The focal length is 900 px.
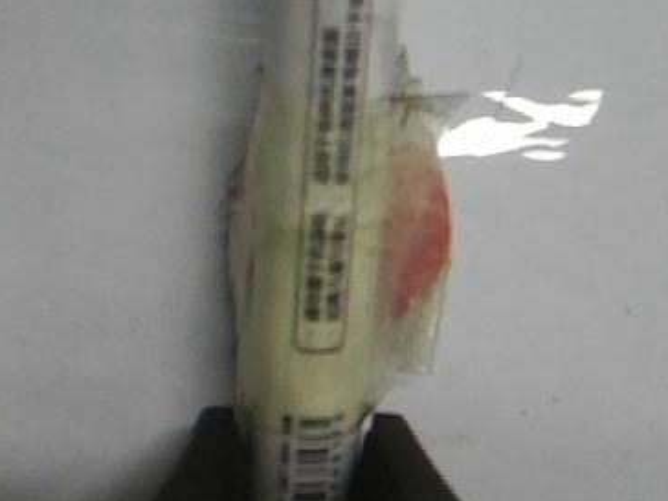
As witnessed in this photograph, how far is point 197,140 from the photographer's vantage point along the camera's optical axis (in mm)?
126

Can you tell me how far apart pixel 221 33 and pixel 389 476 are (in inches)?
2.52

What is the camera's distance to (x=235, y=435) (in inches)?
4.17

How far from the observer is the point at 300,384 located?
4.09 inches

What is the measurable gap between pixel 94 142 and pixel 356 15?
0.047 metres

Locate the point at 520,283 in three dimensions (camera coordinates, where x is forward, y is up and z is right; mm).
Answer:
(136, -5, 28)

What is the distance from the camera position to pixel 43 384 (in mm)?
131

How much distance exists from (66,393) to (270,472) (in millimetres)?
40

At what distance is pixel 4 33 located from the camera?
0.121 metres

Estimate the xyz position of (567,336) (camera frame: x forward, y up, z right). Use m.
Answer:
(0.139, -0.013, 0.035)

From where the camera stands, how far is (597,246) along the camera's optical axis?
0.448 feet

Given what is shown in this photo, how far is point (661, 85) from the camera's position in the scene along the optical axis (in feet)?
0.435

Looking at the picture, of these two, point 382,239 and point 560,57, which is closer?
point 382,239

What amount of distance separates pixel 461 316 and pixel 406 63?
0.126 ft

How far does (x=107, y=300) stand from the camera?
129 mm

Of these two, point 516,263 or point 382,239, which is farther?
point 516,263

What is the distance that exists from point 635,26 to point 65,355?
94 millimetres

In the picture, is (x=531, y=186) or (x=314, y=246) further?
(x=531, y=186)

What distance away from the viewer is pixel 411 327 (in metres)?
0.124

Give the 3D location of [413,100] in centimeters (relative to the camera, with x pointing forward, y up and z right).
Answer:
(11.3, 1.9, 1.0)
